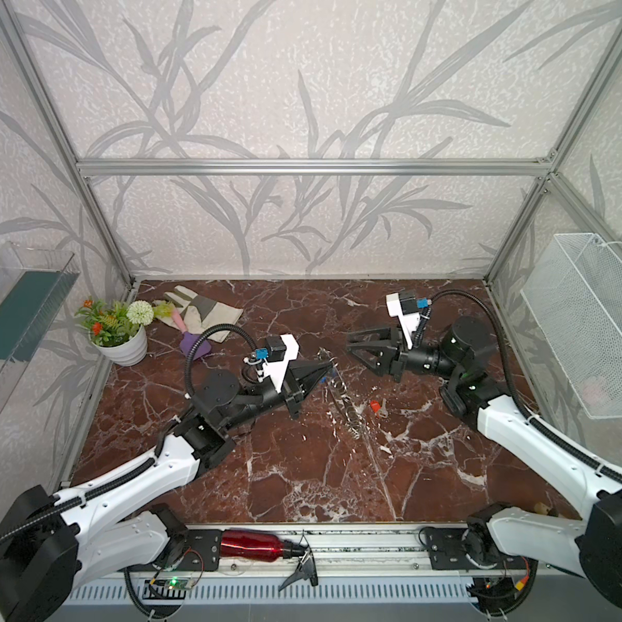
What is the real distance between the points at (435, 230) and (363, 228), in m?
0.219
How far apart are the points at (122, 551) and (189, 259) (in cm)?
85.9
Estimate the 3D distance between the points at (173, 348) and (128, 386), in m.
0.151
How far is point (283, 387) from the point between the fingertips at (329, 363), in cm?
10.1
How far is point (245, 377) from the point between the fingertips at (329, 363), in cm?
14.7
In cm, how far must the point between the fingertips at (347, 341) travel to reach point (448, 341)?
17.0
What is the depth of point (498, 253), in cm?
120.5
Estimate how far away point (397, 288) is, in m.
1.221
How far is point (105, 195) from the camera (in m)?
1.043
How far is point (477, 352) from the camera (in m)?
0.564
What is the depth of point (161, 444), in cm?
54.2
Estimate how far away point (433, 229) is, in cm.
115.8
